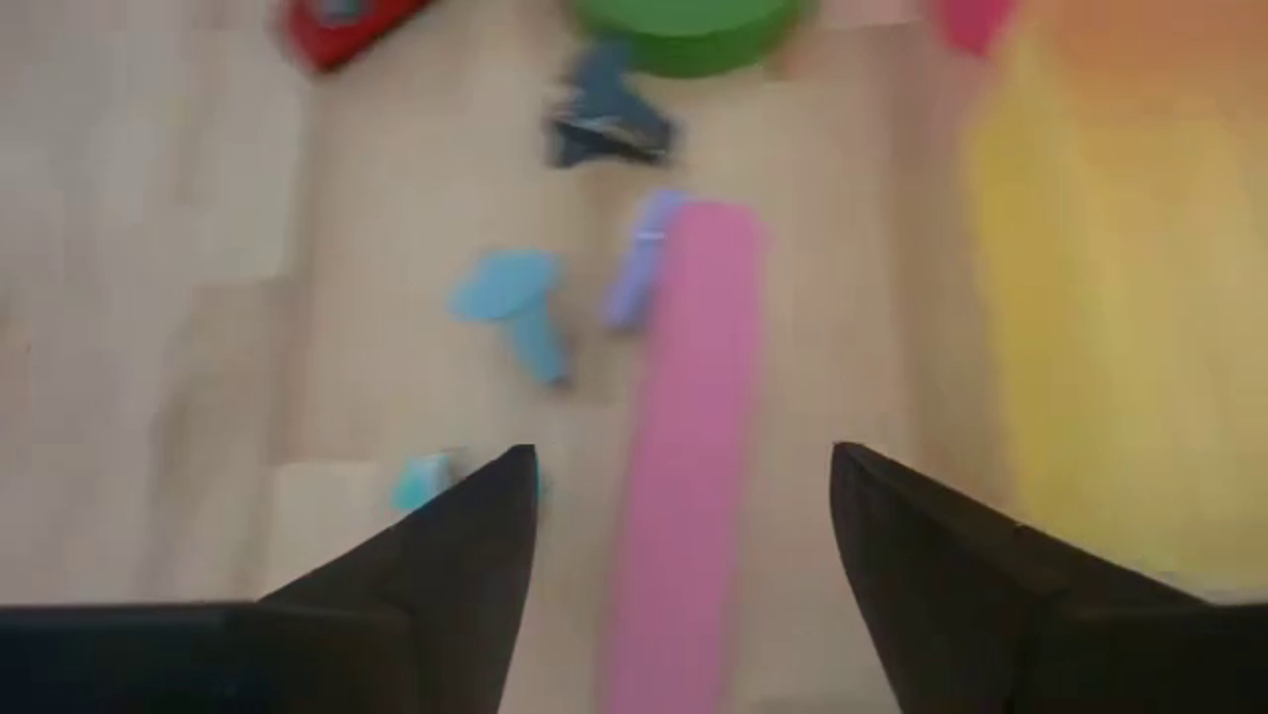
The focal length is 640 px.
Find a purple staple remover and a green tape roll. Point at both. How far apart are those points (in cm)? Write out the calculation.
Purple staple remover: pixel (636, 280), depth ≈ 22.9 cm
Green tape roll: pixel (694, 38), depth ≈ 25.7 cm
Difference in the image plane ≈ 10.4 cm
Depth difference = 25.7 - 22.9 = 2.8 cm
Straight-line distance = sqrt(difference in the image plane^2 + depth difference^2) = sqrt(10.4^2 + 2.8^2) = 10.8 cm
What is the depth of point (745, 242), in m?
0.175
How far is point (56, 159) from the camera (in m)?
0.295
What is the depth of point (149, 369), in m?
0.264
